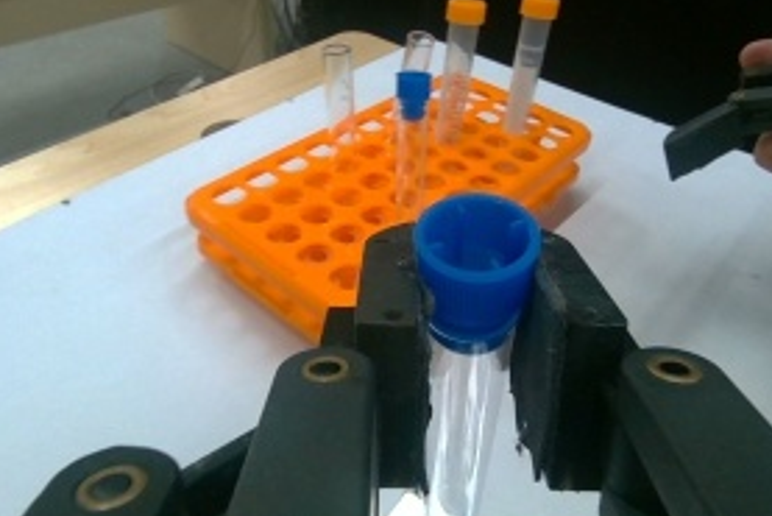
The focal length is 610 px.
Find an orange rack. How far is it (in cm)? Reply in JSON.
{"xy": [285, 218], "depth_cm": 31.2}
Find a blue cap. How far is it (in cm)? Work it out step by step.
Location: (477, 232)
Edge pixels: (477, 193), (477, 344)
Size in pixels = 344 − 193 = 151 px
True size ≈ 2.4 cm
Depth = focal length × true size / size in pixels = 610 × 2.4 / 151 = 9.7 cm
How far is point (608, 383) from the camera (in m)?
0.080
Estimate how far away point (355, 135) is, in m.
0.381
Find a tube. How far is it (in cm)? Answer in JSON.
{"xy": [539, 4], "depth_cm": 34.9}
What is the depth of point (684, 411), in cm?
6.5
